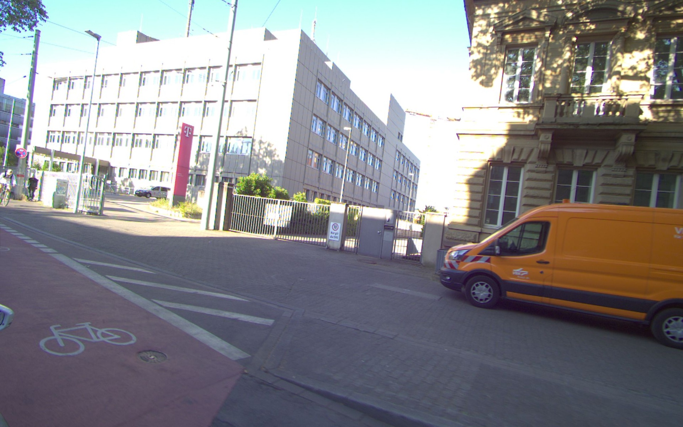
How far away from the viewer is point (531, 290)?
7.23 meters

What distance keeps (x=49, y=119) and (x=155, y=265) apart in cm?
7666

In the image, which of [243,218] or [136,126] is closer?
[243,218]

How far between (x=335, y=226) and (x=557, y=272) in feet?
31.4

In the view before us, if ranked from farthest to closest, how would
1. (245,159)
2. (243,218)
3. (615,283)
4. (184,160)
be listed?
(245,159)
(184,160)
(243,218)
(615,283)

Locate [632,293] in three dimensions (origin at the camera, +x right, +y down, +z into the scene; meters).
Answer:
(5.40, 1.26, 6.55)

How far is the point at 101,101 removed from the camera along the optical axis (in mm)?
57958

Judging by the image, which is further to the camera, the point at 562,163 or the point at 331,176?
the point at 331,176

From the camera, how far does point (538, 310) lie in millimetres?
8134

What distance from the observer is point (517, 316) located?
291 inches

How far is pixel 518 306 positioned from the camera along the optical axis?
838 centimetres

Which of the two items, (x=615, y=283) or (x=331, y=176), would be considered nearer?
(x=615, y=283)

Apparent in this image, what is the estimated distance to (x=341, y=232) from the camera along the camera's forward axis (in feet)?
50.1

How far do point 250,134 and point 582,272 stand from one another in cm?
4313

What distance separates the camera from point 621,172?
11.0m

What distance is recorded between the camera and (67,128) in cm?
6161

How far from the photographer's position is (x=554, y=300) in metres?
7.10

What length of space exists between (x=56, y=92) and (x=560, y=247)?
272 ft

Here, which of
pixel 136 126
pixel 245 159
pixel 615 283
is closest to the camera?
pixel 615 283

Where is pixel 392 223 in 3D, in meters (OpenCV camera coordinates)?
(2.04, 0.04, 14.51)

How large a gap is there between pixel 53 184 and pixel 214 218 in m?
9.24

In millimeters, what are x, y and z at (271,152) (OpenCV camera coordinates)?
(-8897, -8482, 43558)

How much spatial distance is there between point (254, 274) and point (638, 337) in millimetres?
8077
